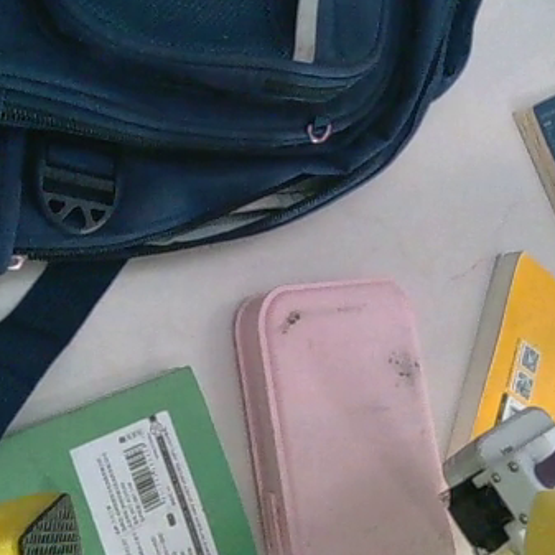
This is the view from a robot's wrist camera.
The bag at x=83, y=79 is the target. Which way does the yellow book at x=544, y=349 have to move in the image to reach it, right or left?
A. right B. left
B
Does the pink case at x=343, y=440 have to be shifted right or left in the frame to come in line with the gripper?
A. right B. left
B
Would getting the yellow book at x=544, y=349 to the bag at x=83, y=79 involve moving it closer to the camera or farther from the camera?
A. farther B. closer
B
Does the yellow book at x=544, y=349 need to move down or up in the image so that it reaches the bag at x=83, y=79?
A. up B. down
A
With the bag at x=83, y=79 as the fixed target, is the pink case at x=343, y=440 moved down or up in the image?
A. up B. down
A
